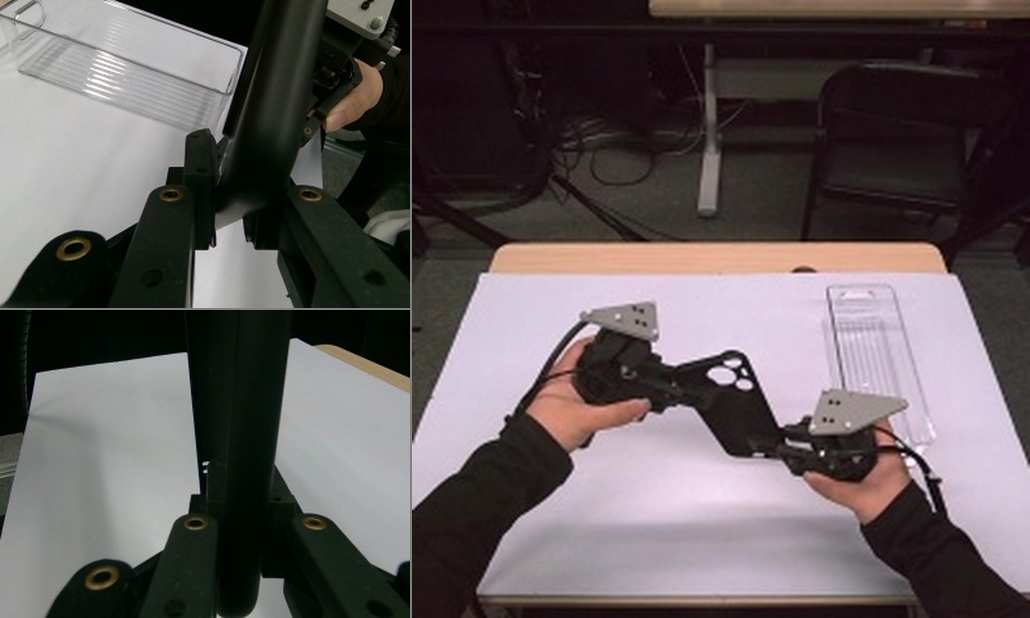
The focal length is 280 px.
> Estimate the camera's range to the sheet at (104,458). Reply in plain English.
Roughly 28.7 centimetres from the viewpoint.
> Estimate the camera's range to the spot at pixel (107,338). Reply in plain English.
Roughly 108.1 centimetres from the viewpoint.
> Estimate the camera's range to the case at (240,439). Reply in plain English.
Roughly 6.5 centimetres from the viewpoint.
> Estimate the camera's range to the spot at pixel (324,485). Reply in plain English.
Roughly 24.8 centimetres from the viewpoint.
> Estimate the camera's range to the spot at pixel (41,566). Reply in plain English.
Roughly 19.8 centimetres from the viewpoint.
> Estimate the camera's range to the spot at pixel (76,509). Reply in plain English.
Roughly 23.6 centimetres from the viewpoint.
